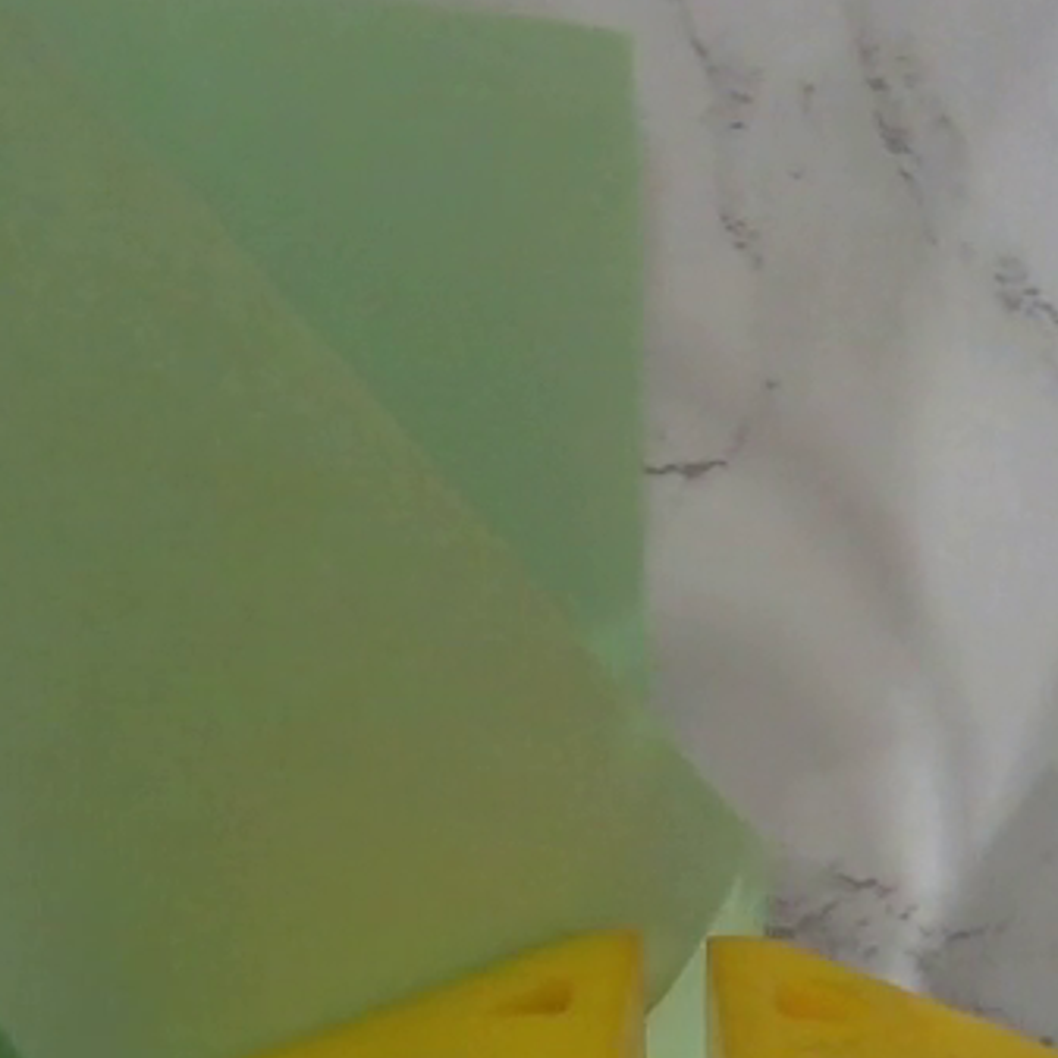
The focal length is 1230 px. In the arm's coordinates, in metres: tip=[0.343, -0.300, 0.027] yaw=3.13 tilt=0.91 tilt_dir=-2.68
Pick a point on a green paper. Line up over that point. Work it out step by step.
Green paper: at (211, 733)
Going straight down, the gripper lands at: (646, 987)
Error right in the image ~ -0.033 m
Error up in the image ~ 0.027 m
Image right, in the arm's axes = (cos(yaw), sin(yaw)) = (cos(3.13), sin(3.13)) = (-1.000, 0.012)
Image up, in the arm's axes = (-sin(yaw), cos(yaw)) = (-0.012, -1.000)
Move = error right * image right + error up * image up = -0.033 * (-1.000, 0.012) + 0.027 * (-0.012, -1.000) = (0.033, -0.027) m
Goal = tip + move = (0.343, -0.300) + (0.033, -0.027) = (0.376, -0.327) m
Length of the move = sqrt(0.033**2 + (-0.027)**2) = 0.043 m
Lined up already (within 0.02 m)? 0.043 >= 0.02, so no
